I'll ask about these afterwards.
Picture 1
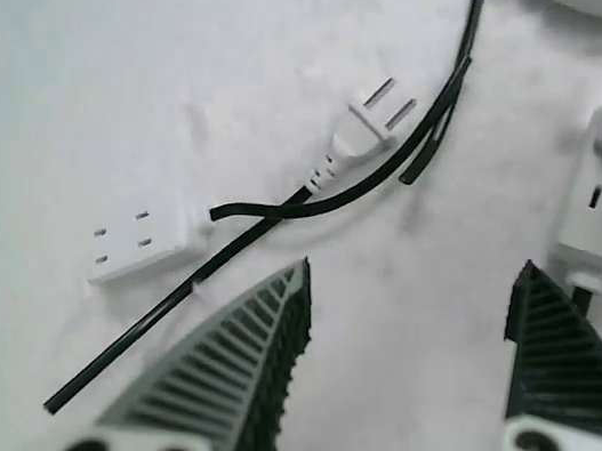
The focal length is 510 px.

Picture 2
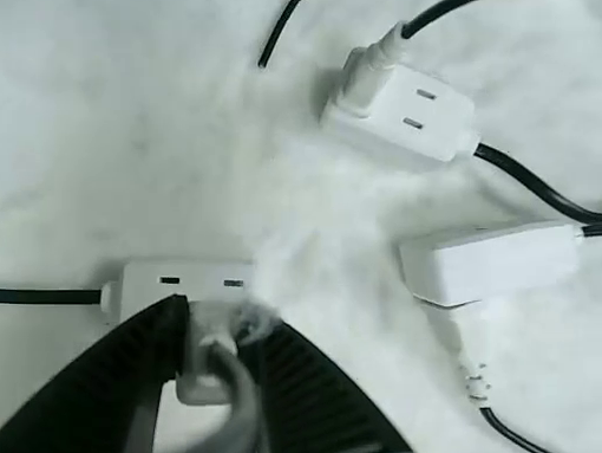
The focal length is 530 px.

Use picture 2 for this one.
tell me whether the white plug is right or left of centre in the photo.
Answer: right
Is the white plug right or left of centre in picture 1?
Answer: left
